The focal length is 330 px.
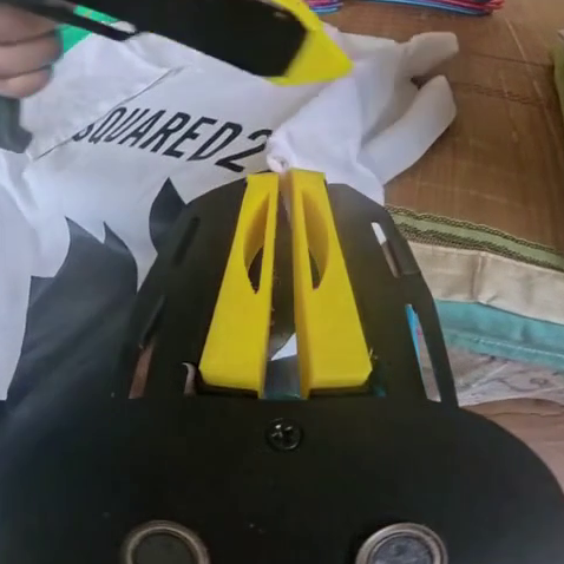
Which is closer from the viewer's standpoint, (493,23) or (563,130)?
(563,130)

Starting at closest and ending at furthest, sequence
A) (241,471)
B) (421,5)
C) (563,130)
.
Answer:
1. (241,471)
2. (563,130)
3. (421,5)

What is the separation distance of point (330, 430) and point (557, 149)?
1.519 feet

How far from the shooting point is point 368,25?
0.517 meters

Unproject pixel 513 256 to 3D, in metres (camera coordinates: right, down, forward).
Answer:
(0.219, -0.010, 0.271)

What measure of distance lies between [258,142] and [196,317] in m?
0.344

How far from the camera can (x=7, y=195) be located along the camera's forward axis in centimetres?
40.3

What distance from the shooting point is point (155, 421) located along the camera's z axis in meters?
0.055

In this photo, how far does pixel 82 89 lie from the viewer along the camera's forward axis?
0.492 meters

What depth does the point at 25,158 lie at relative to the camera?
443 millimetres

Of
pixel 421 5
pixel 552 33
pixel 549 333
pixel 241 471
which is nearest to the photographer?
pixel 241 471

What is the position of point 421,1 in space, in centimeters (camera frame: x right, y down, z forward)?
(33.7, -61.8, 52.6)

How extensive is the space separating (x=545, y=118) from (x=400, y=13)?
1.420 ft

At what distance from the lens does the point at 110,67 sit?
520 mm

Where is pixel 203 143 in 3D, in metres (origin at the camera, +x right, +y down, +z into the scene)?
(-0.103, -0.174, 0.389)

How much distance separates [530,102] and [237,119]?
439 mm

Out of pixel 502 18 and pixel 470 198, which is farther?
pixel 502 18

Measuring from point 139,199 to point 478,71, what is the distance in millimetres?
551

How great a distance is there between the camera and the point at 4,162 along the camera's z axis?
428 mm

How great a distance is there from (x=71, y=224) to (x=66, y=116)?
0.257 m

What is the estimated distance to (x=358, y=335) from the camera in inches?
2.88

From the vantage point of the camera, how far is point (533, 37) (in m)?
0.428
